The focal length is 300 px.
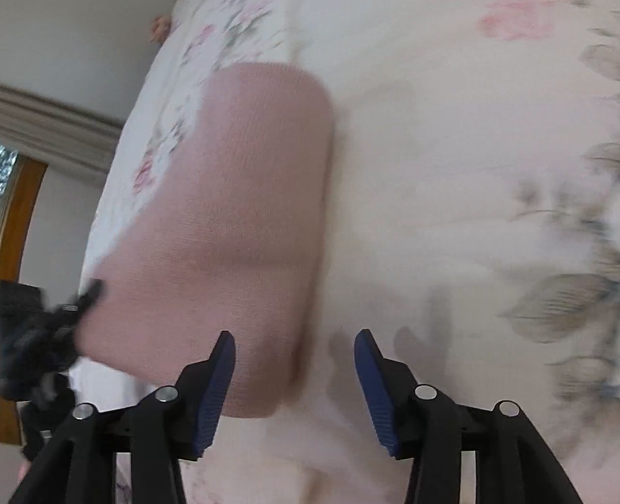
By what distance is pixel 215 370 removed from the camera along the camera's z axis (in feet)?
0.286

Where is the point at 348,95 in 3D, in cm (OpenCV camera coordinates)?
(3.5, -13.7, 23.4)

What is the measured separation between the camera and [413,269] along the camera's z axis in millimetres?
159

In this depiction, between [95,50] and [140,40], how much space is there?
308 mm

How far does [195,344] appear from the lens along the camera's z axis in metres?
0.169

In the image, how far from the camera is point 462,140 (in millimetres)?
153

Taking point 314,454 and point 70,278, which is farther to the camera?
point 70,278

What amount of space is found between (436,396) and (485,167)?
12.7 cm

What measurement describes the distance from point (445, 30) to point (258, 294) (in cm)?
25.2

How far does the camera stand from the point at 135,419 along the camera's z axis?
58 mm

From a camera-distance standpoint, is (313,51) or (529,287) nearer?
(529,287)

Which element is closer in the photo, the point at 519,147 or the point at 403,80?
the point at 519,147

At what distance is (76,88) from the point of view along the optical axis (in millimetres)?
971

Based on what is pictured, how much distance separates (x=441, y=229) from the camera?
0.153m

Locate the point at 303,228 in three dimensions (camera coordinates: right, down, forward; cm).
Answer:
(-0.4, -1.6, 20.1)

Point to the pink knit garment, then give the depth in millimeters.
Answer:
[241,221], 180 millimeters

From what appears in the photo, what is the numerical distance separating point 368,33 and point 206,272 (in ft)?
0.893

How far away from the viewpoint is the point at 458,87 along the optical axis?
0.524 feet
